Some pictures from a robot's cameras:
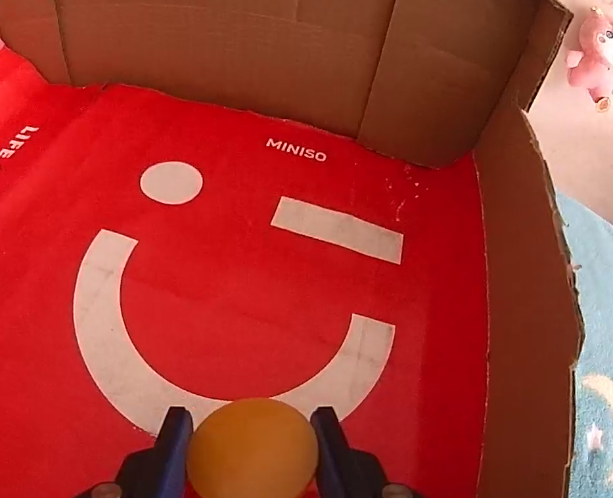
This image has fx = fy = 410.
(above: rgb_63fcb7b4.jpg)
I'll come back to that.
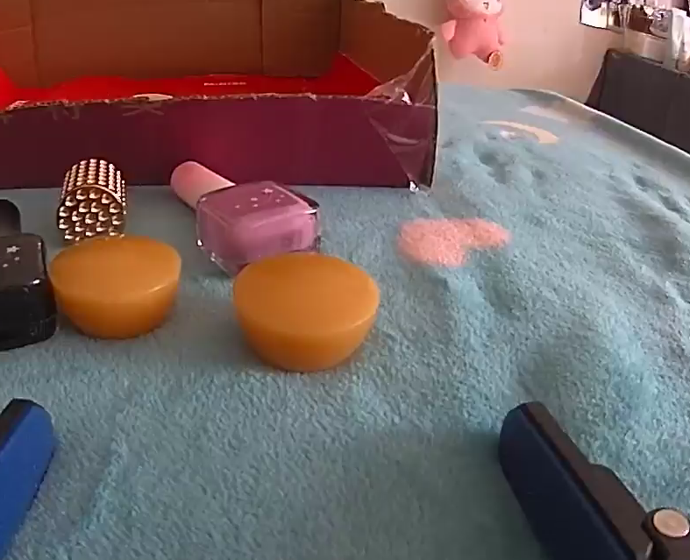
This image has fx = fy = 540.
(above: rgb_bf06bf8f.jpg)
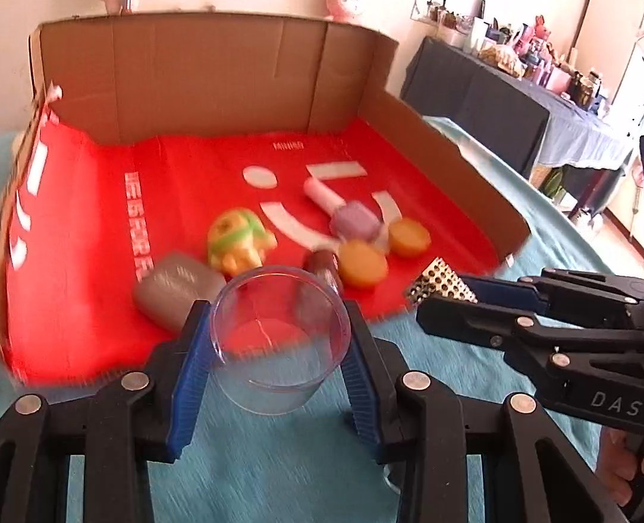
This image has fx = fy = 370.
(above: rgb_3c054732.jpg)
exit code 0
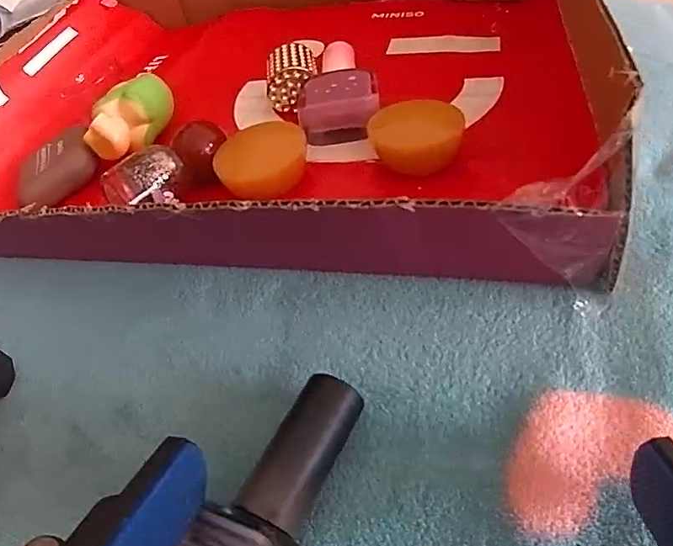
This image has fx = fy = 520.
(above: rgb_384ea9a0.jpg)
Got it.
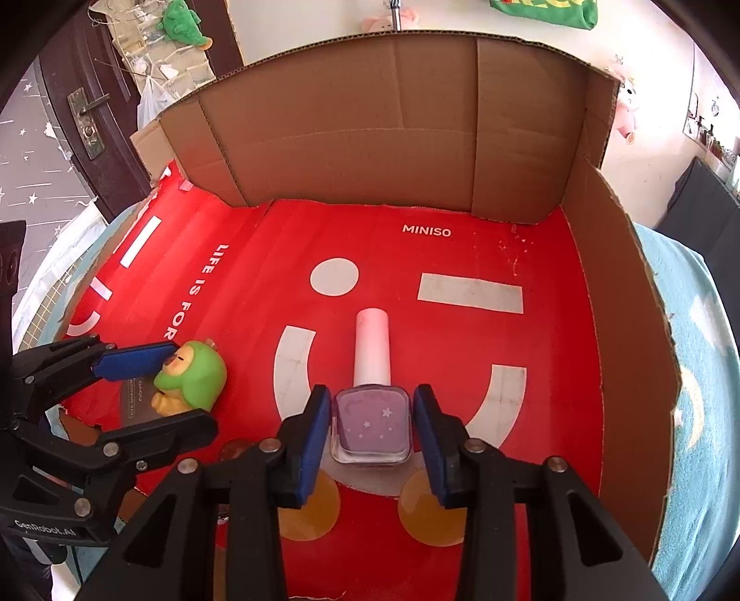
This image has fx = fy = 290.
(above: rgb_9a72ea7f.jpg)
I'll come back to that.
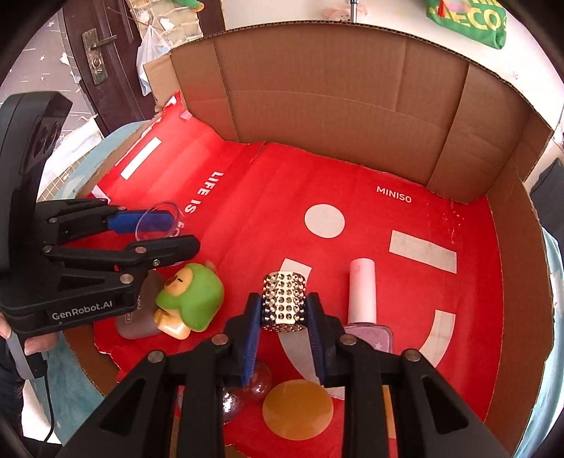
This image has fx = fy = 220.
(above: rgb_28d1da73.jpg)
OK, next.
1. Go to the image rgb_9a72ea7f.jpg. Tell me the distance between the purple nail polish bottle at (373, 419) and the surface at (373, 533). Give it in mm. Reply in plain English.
About 56 millimeters, straight-line.
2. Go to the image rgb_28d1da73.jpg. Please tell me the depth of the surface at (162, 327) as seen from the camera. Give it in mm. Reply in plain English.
About 104 millimeters from the camera.
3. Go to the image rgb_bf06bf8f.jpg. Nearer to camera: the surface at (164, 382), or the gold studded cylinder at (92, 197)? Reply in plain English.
The surface at (164, 382) is nearer.
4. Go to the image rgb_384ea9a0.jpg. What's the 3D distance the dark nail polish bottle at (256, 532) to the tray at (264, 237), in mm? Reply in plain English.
About 86 millimeters, straight-line.
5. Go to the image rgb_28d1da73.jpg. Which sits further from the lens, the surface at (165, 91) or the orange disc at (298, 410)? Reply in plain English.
My answer is the surface at (165, 91).
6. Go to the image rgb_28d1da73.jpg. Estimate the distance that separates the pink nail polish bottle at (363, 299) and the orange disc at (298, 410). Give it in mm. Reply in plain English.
I'd say 73 millimeters.
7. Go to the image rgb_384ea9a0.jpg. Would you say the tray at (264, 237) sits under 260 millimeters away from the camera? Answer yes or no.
Yes
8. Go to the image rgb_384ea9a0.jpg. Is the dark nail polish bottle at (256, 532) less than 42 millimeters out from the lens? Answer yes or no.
No
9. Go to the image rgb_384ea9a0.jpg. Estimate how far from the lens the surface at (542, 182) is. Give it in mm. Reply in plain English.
I'd estimate 170 millimeters.
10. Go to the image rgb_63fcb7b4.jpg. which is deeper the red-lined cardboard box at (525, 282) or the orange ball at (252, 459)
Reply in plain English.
I'd go with the red-lined cardboard box.
